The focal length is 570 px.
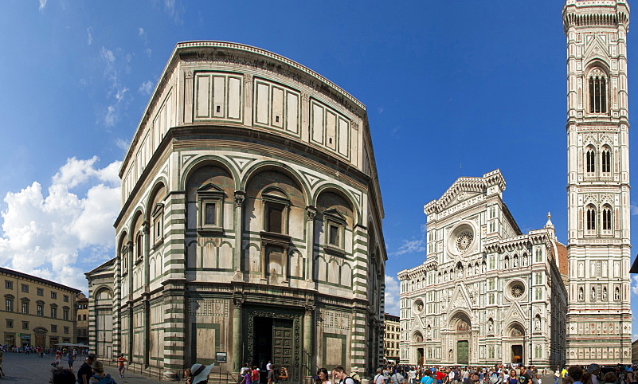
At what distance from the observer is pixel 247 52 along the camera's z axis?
2638 cm

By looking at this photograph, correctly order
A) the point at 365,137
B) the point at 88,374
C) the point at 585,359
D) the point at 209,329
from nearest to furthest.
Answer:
1. the point at 88,374
2. the point at 209,329
3. the point at 365,137
4. the point at 585,359

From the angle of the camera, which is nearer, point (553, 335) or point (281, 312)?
point (281, 312)

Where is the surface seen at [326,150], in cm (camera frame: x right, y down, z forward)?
(35, -212, 2919)

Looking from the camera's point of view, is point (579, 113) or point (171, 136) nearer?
point (171, 136)

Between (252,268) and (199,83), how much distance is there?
8734 millimetres

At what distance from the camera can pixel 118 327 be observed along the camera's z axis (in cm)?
3962

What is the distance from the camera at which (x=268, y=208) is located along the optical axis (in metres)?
26.0

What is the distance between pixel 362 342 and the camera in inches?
1160

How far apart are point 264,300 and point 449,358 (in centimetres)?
6036

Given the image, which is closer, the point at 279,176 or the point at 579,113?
the point at 279,176

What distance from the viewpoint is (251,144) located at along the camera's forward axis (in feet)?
84.2

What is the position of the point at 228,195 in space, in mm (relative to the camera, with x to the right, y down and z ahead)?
(-4036, 154, 25068)

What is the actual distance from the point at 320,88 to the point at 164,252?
1150 centimetres

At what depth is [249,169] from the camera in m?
25.3

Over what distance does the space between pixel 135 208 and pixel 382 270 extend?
2313 centimetres

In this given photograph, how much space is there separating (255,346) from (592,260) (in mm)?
61130

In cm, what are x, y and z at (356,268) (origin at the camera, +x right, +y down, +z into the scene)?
(194, 400, 2986)

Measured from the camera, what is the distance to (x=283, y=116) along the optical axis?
2743 cm

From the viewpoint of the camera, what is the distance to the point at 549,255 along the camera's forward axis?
73.5 m

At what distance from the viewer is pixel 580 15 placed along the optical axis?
79.5 m

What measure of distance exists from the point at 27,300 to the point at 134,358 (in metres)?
53.8

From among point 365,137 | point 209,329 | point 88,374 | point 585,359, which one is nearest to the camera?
point 88,374
